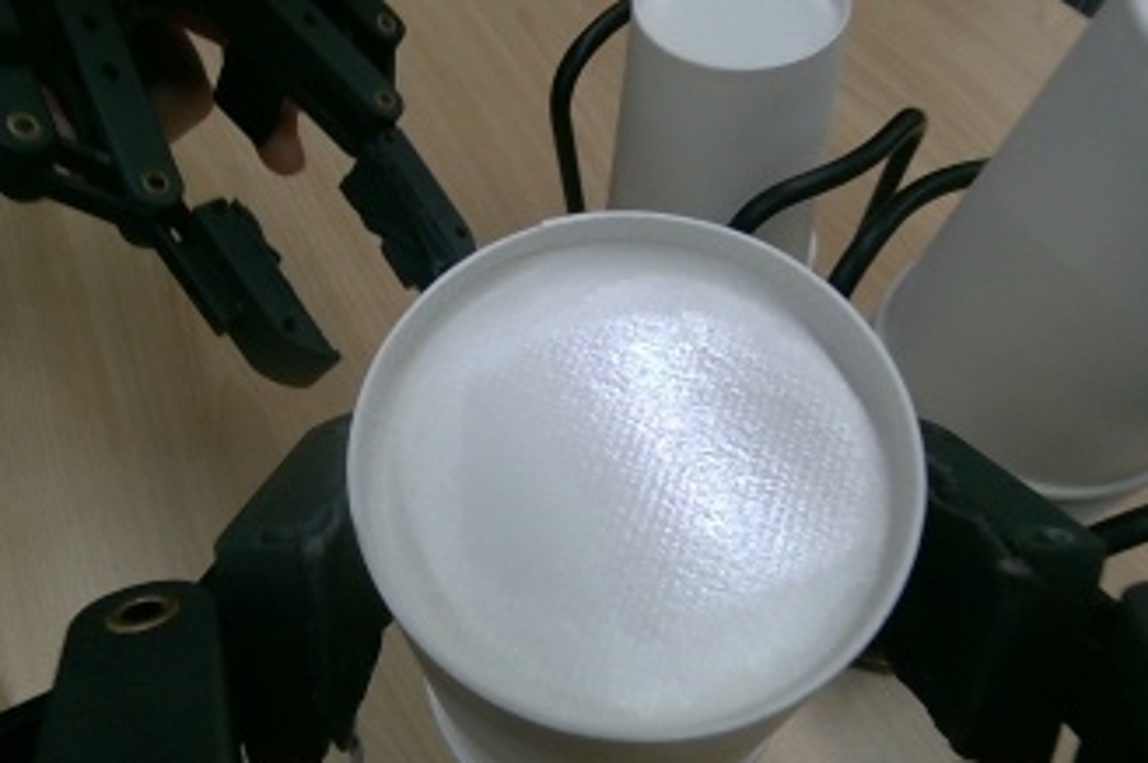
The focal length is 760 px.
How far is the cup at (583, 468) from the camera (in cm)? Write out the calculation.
Real size ≈ 5.5 cm
Endpoints: (414, 308), (818, 691)
Size in pixels = √((818 - 414)² + (691 - 308)²) = 557 px
Depth = focal length · real size / size in pixels = 760 · 5.5 / 557 = 7.5 cm
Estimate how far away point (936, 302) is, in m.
0.166
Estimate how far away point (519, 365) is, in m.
0.082
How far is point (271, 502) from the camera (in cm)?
7.4
